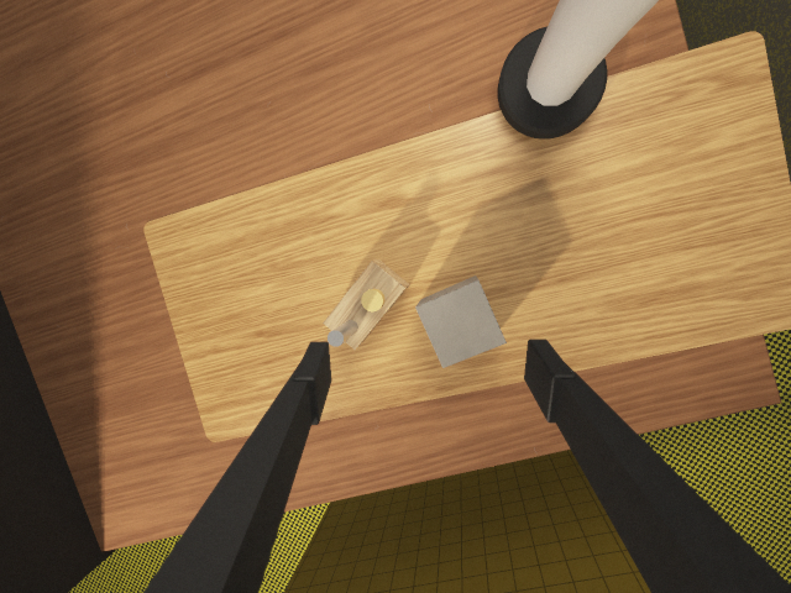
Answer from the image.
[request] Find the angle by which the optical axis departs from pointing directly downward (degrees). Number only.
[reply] 11
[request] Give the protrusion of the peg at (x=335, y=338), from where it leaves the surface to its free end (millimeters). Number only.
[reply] 50
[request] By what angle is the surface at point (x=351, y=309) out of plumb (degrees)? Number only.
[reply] 90
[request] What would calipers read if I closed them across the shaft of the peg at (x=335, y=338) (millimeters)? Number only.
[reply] 14
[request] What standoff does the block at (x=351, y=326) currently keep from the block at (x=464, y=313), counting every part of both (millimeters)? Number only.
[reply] 18
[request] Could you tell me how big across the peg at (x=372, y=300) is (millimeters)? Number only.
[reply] 20
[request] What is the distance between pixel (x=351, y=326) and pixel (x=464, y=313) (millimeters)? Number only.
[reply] 101
